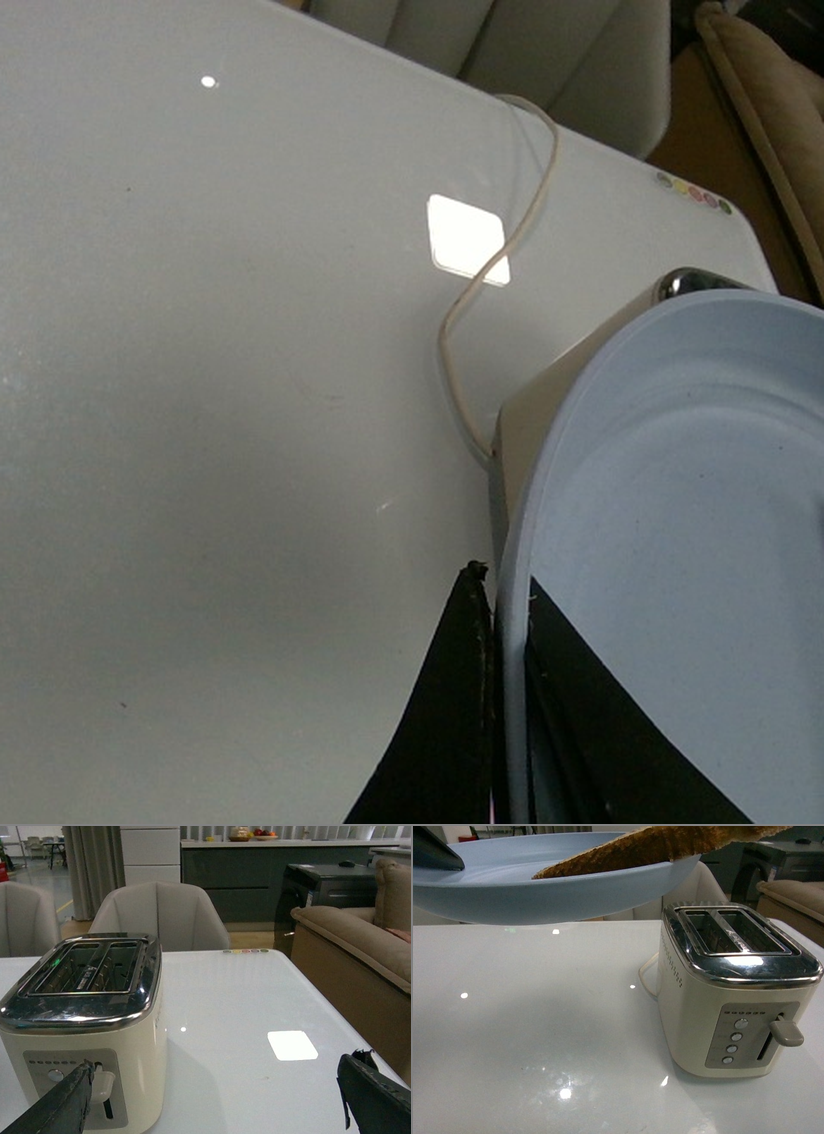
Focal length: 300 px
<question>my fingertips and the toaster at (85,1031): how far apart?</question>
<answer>0.18 metres</answer>
